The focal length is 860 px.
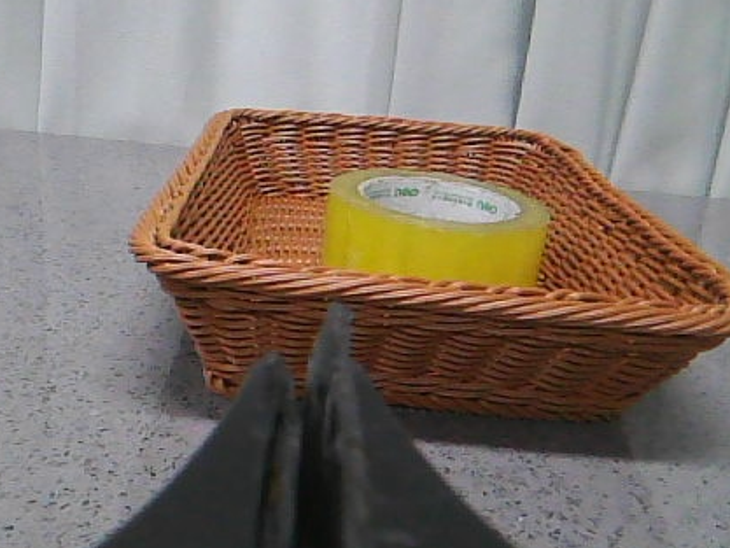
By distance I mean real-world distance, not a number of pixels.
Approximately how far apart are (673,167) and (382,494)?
2.591 ft

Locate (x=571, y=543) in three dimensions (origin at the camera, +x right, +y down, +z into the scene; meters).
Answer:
(0.066, 0.087, 0.289)

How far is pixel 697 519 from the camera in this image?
0.313m

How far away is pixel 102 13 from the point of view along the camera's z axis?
0.731 m

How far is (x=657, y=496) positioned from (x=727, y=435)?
0.232 feet

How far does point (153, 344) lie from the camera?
15.26 inches

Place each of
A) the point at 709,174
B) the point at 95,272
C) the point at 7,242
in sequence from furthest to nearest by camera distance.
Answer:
the point at 709,174
the point at 7,242
the point at 95,272

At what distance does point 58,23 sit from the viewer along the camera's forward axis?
73.2 centimetres

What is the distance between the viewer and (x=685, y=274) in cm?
38.0

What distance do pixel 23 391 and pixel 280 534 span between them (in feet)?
0.914

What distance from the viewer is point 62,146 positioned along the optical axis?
73.1 cm

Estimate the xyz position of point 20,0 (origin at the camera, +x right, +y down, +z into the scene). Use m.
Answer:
(-0.300, -0.238, 0.725)

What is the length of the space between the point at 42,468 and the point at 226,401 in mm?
79

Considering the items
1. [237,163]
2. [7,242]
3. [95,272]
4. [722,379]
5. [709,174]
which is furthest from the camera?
[709,174]

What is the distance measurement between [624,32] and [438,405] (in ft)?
1.718

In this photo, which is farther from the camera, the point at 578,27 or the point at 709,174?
the point at 709,174

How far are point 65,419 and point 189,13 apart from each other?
50.5 centimetres

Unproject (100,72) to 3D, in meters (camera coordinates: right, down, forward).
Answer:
(-0.236, -0.180, 0.750)

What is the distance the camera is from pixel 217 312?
1.036ft

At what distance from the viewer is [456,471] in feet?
1.050

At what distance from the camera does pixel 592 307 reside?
1.012ft

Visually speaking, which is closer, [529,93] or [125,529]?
[125,529]

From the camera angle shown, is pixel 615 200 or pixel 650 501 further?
pixel 615 200
